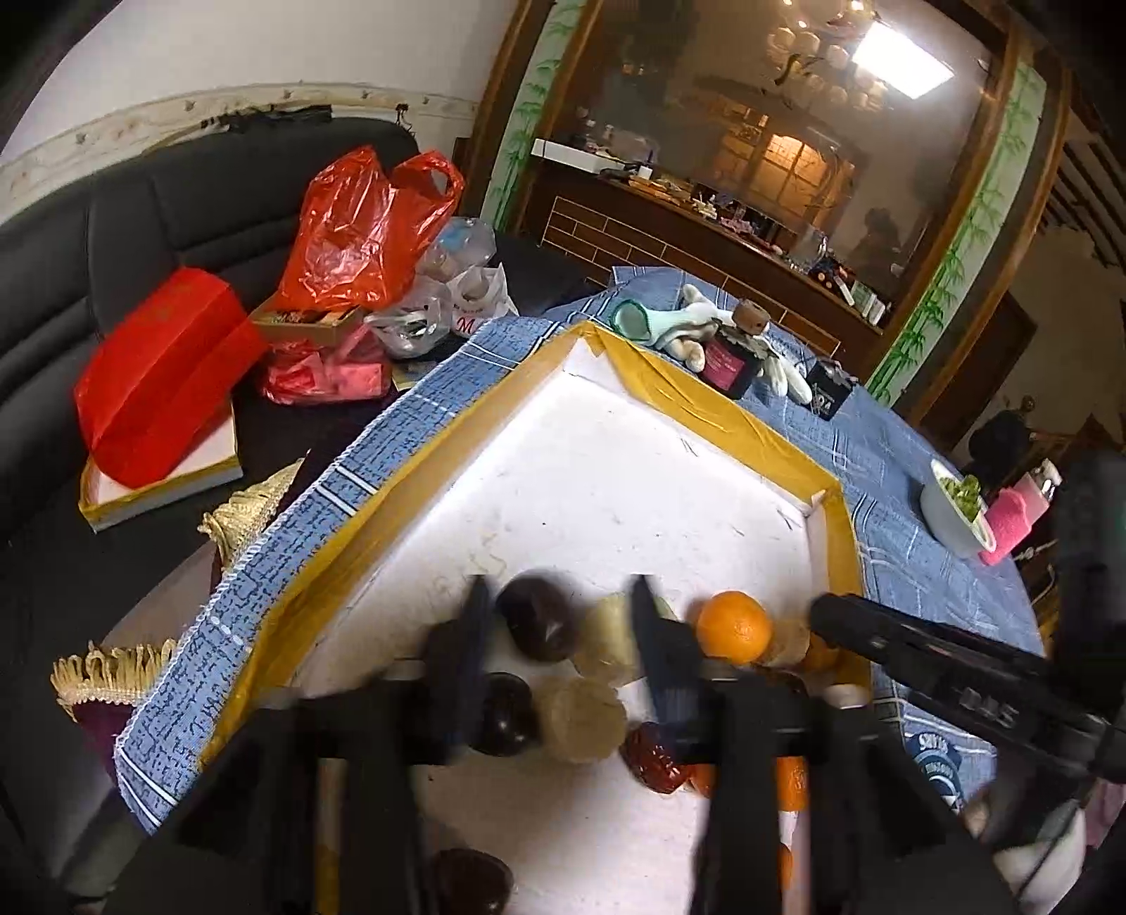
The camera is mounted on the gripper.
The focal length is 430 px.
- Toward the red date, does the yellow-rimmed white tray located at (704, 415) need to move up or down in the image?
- down
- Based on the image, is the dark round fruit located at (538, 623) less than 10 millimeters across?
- nope
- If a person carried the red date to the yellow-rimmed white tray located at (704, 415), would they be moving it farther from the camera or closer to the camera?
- farther
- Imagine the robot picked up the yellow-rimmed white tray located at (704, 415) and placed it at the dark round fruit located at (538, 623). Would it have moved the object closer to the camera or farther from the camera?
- closer
